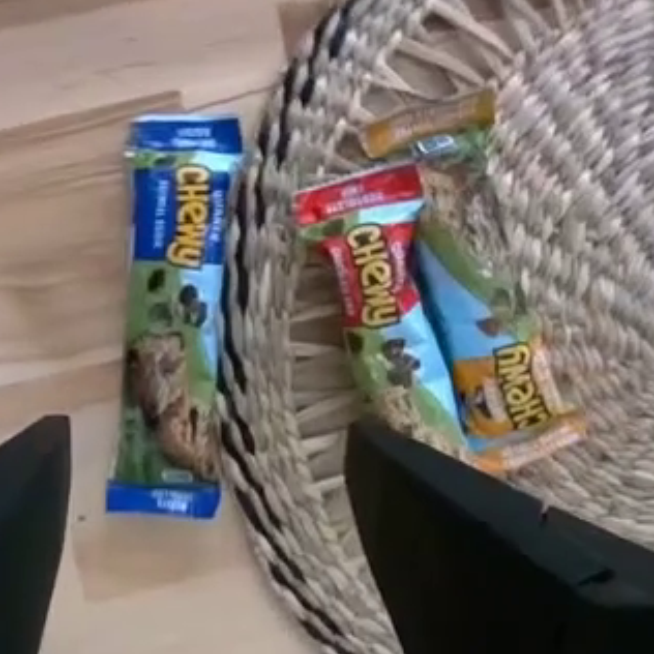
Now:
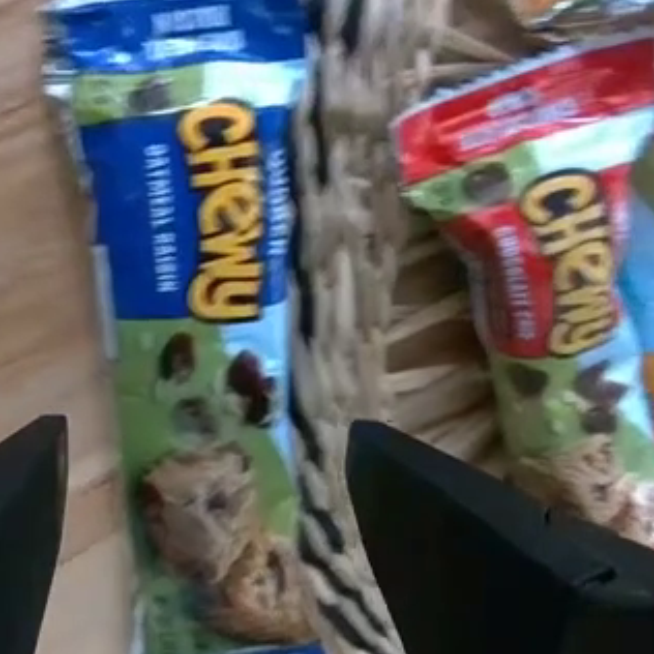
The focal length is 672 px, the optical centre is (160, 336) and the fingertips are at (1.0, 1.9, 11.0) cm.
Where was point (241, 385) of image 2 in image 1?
[185, 300]
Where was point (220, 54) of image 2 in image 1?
[203, 148]
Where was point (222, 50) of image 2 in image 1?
[205, 146]
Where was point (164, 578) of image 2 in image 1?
[132, 407]
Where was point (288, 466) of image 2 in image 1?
[212, 360]
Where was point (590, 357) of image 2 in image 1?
[390, 332]
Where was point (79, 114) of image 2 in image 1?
[135, 164]
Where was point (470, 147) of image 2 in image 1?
[331, 211]
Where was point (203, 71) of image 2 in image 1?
[194, 153]
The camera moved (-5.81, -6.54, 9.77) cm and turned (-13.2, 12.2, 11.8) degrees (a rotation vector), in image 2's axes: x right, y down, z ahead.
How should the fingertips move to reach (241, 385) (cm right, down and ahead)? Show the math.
Same point in image 1: (185, 300)
Lens distortion: small
With the camera's turn undone = (185, 300) rotated by (13.2, -12.2, -11.8) degrees = (14, 149)
Disparity in y = 149 - 385 = -236 px
Pixels from centre = 149 - 336 = -187 px
Depth = (focal length * move down - pixels from centre * move ahead) / disparity = (672 * (-6.54) - (-187) * 9.77) / (-236) = (-4394.88 - (-1826.99)) / (-236) = -2567.89 / (-236) = 10.9 cm
Right of the camera = (x - centre x) * depth / focal length = (241 - 160) * 10.9 / 672 = 1.3 cm
Down from the camera = (y - centre y) * depth / focal length = (385 - 336) * 10.9 / 672 = 0.8 cm
Offset = (right, down, depth) - fingertips = (1.3, 0.8, 10.9) - (1.0, 1.9, 11.0) = (0.3, -1.1, -0.1) cm
If I closed now, would that point be between the fingertips? maybe
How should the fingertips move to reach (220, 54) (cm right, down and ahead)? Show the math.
Same point in image 1: (203, 148)
Lens distortion: small
With the camera's turn undone = (203, 148) rotated by (13.2, -12.2, -11.8) degrees = (-5, -28)
Disparity in x = -5 - 220 = -225 px
Pixels from centre = -5 - 160 = -165 px
Depth = (focal length * move right - pixels from centre * move ahead) / disparity = (672 * (-5.81) - (-165) * 9.77) / (-225) = (-3904.32 - (-1612.05)) / (-225) = -2292.27 / (-225) = 10.2 cm
Right of the camera = (x - centre x) * depth / focal length = (220 - 160) * 10.2 / 672 = 0.9 cm
Down from the camera = (y - centre y) * depth / focal length = (54 - 336) * 10.2 / 672 = -4.3 cm
Offset = (right, down, depth) - fingertips = (0.9, -4.3, 10.2) - (1.0, 1.9, 11.0) = (-0.1, -6.2, -0.8) cm
If I closed now, would that point be between the fingertips? no
